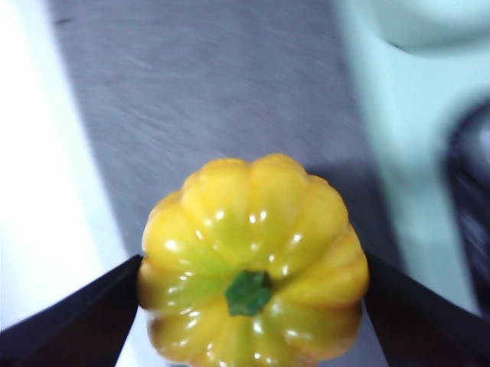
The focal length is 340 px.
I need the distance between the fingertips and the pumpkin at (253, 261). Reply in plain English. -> The distance separating the pumpkin at (253, 261) from the fingertips is 1.3 inches.
